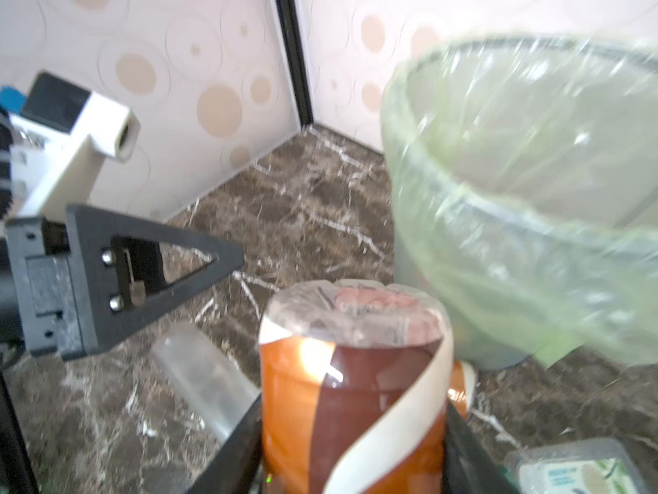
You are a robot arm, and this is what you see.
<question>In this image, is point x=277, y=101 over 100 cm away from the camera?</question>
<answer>No.</answer>
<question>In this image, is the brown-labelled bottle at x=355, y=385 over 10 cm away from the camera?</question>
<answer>No.</answer>
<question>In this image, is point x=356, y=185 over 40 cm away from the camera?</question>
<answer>Yes.</answer>
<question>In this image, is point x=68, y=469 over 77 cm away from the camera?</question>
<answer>No.</answer>
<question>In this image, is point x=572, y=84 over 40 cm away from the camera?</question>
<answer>No.</answer>
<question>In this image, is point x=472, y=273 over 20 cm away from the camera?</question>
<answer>No.</answer>
